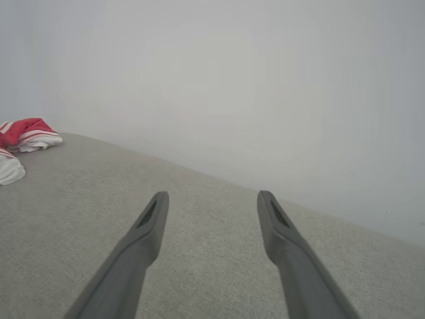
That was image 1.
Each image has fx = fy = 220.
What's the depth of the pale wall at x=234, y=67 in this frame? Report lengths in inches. 18.7 inches
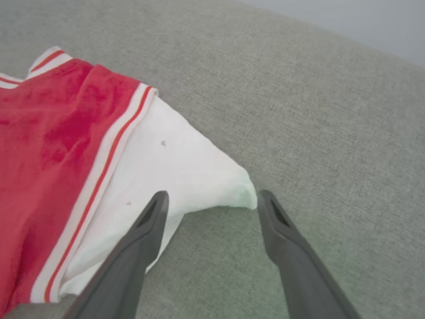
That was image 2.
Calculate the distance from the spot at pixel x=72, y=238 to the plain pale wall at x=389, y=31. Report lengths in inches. 18.7 inches
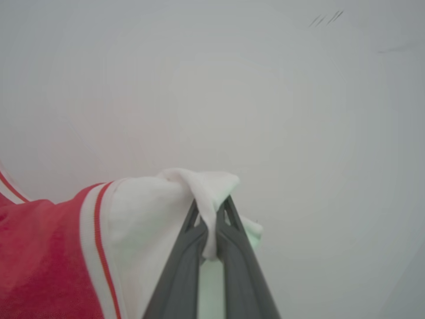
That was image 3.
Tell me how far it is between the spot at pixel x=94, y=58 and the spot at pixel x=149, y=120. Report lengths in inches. 5.2 inches
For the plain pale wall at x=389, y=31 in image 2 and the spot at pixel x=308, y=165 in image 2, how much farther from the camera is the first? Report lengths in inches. 6.9 inches
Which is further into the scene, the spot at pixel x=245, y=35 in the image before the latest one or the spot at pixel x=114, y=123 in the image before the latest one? the spot at pixel x=245, y=35 in the image before the latest one
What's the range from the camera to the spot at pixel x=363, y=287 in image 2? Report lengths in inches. 4.9 inches
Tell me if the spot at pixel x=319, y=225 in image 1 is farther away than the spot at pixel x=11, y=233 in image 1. yes
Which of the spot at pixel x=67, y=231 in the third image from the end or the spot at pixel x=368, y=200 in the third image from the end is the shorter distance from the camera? the spot at pixel x=67, y=231 in the third image from the end
